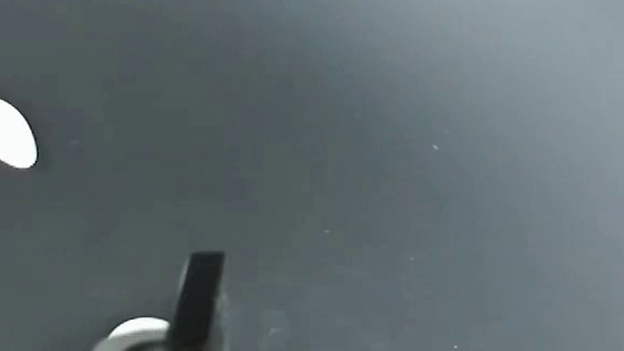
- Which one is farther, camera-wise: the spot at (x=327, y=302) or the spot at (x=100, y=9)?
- The spot at (x=327, y=302).
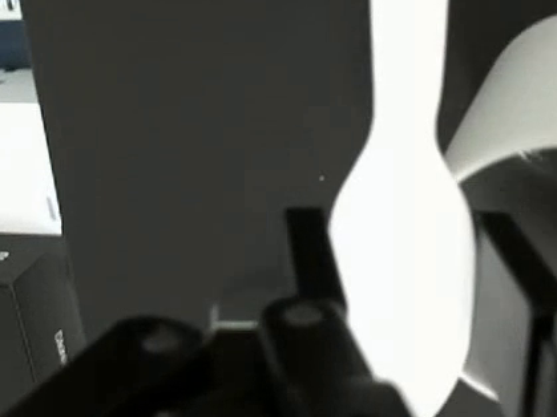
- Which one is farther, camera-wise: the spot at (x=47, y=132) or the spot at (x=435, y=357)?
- The spot at (x=47, y=132).
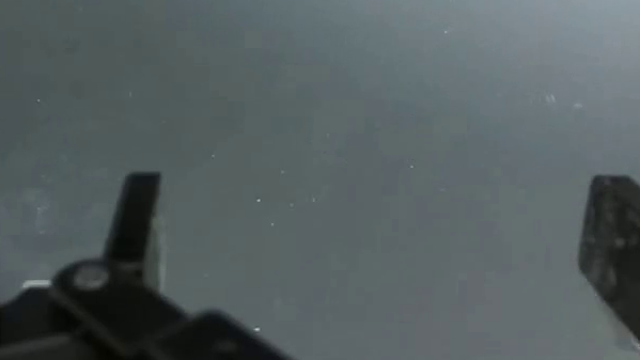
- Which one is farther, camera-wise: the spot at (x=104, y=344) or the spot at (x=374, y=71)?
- The spot at (x=374, y=71).
